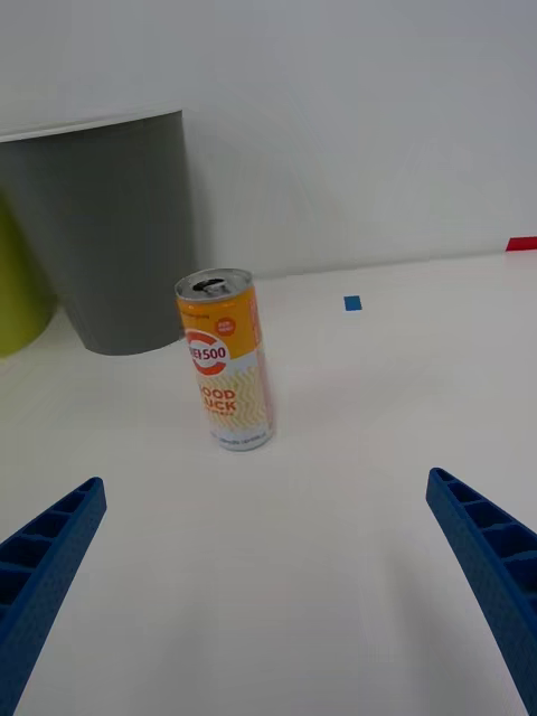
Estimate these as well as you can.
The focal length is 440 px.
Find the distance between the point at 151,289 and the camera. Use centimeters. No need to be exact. approx. 46 cm
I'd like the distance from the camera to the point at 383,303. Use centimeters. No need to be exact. approx. 51 cm
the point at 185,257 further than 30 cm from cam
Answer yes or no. yes
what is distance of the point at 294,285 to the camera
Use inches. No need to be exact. approx. 23 in
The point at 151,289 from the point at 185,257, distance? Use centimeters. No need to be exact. approx. 5 cm
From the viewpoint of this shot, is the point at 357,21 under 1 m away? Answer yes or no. yes
